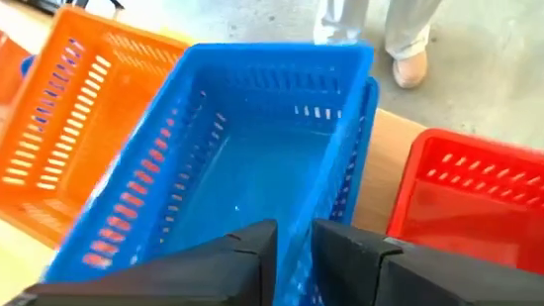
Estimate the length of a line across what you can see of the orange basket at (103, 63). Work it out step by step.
True span: about 15.7 cm
Opposite edges: (10, 222), (124, 26)
Apparent span = sqrt((124 - 10)^2 + (222 - 26)^2) = 227 px
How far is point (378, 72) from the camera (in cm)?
118.9
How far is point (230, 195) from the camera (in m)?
0.213
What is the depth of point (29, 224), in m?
0.210
